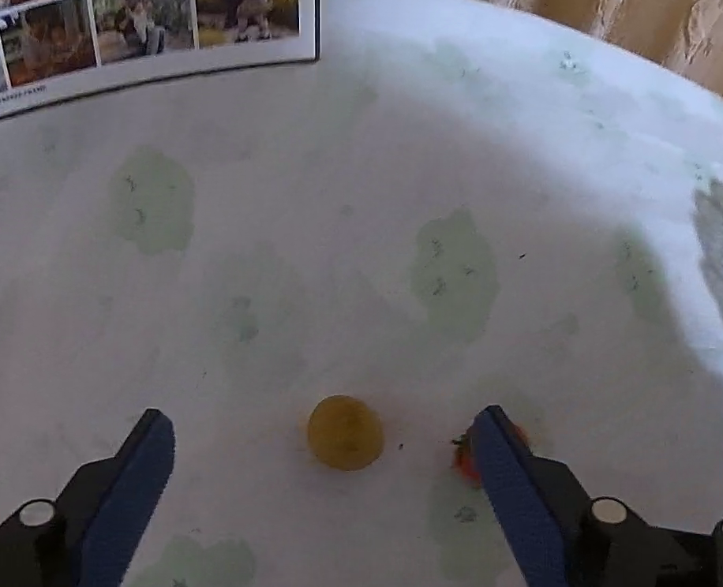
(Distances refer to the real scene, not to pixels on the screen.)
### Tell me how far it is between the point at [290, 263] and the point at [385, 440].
Approximately 0.090 metres.

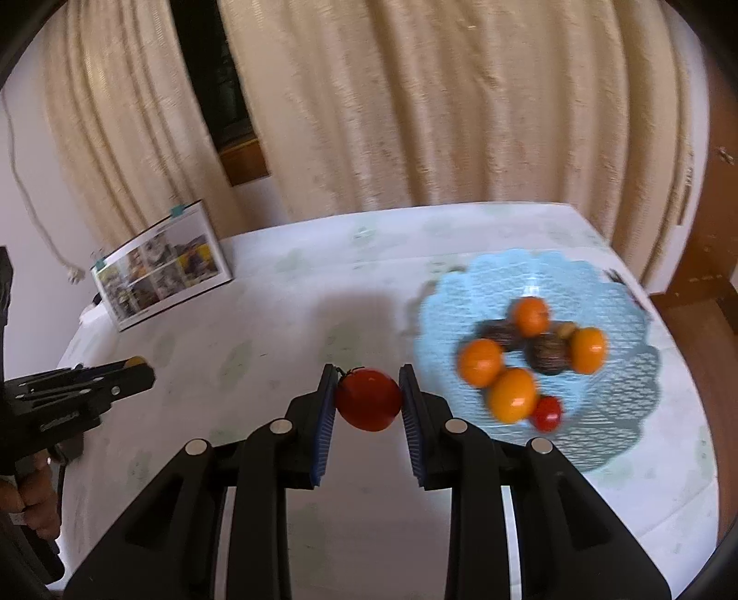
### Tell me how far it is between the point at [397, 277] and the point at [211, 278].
Approximately 0.298 metres.

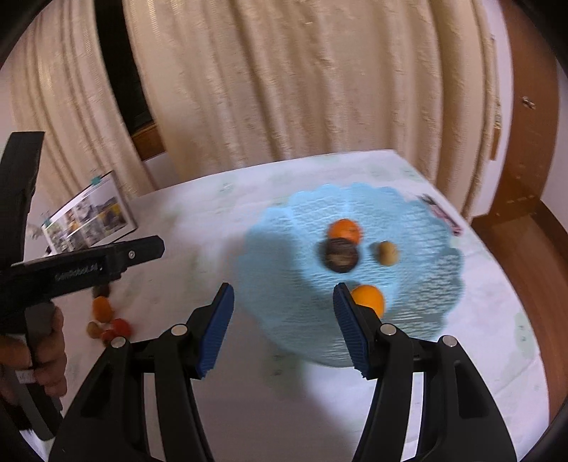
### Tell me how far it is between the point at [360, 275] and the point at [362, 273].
Approximately 0.003 metres.

